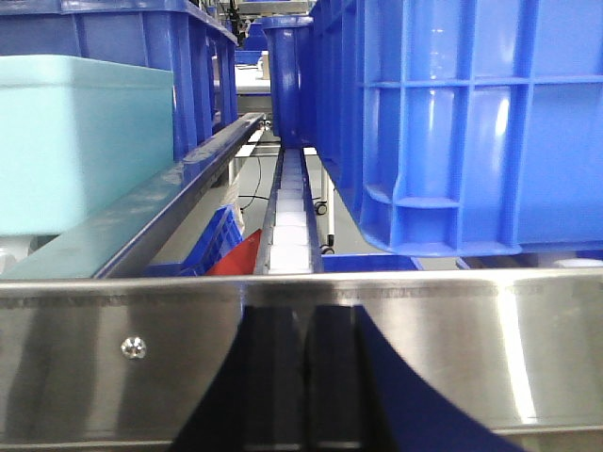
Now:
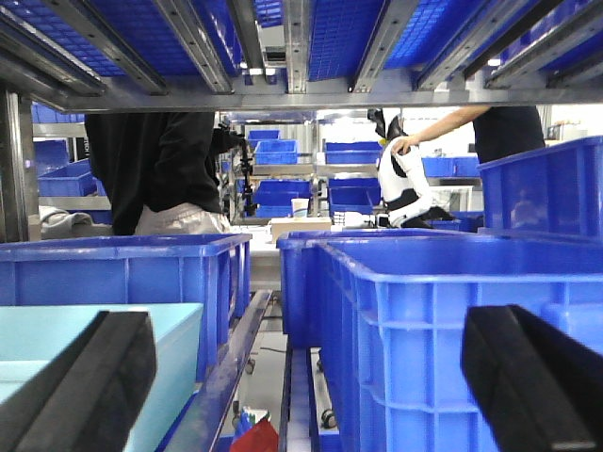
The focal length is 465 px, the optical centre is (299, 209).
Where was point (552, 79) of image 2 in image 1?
out of view
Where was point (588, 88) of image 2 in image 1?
out of view
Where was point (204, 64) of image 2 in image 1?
out of view
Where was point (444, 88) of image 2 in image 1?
out of view
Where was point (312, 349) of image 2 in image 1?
[305, 147]
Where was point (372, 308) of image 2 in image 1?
out of view
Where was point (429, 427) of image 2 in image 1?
[458, 113]
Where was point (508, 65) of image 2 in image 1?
out of view
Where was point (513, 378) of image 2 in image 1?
on the gripper
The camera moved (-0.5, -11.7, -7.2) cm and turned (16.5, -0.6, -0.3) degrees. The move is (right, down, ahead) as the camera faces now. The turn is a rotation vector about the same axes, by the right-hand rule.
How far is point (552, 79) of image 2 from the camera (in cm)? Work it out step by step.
Same point in image 1: out of view, so can't triangulate
Depth ≈ 103.2 cm
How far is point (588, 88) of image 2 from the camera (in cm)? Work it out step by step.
Same point in image 1: out of view, so can't triangulate
Depth ≈ 102.9 cm
